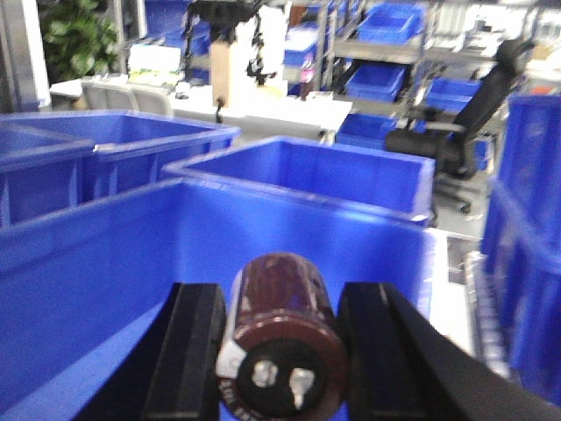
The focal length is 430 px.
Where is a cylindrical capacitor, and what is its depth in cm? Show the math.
Position in the image: (281, 363)
Edges: (223, 336), (338, 336)
Span in the image = 338 - 223 = 115 px
Actual span ~ 2.5 cm
Distance = focal length * actual span / span in the image = 430 * 2.5 / 115 = 9.3 cm
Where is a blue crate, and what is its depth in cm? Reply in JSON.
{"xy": [388, 184], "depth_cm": 93.4}
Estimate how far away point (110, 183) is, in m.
0.655
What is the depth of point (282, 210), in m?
0.524
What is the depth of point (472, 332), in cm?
65.5
